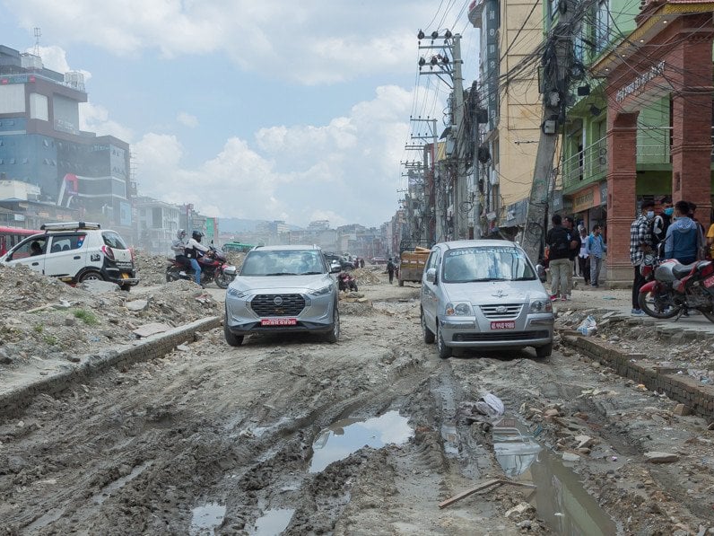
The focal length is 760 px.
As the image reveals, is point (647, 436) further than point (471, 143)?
No

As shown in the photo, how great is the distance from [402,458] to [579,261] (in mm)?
21001

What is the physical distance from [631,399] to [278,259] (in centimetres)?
793

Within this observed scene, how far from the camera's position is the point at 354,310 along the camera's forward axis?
64.7 feet

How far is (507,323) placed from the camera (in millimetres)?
10209

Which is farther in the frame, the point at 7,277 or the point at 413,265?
the point at 413,265

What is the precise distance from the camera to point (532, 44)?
2025 inches

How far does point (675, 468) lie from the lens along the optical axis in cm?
523

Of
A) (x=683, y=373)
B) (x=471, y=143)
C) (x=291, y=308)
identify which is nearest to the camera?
(x=683, y=373)

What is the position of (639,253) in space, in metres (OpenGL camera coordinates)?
(4.52, 0.23, -11.81)

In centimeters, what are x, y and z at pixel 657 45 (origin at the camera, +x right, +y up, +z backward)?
(779, 578, -1910)

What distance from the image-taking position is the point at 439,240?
60.8 metres

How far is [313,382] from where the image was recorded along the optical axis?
29.8 feet

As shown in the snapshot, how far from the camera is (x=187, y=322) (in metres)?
16.1

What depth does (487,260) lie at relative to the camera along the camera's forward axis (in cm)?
1171

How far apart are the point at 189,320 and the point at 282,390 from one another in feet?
27.5

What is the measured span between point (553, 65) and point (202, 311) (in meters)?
10.2

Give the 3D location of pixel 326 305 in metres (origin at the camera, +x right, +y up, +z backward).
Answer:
(-0.49, -0.63, -12.65)

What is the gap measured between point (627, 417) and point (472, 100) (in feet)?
79.1

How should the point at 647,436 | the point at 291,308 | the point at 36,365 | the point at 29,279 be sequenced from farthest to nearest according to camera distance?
the point at 29,279
the point at 291,308
the point at 36,365
the point at 647,436

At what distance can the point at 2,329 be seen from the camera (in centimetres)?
1105

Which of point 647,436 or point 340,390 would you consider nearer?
point 647,436

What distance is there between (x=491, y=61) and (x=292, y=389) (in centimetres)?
4968
